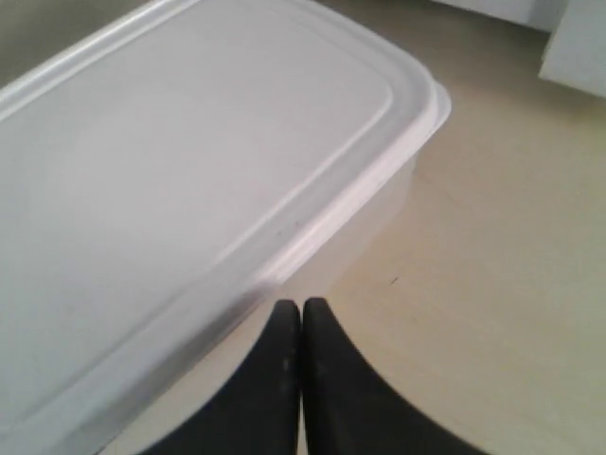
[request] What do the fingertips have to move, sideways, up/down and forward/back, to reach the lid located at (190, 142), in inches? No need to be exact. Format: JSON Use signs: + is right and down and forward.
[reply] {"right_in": -1, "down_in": -1, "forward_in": 2}
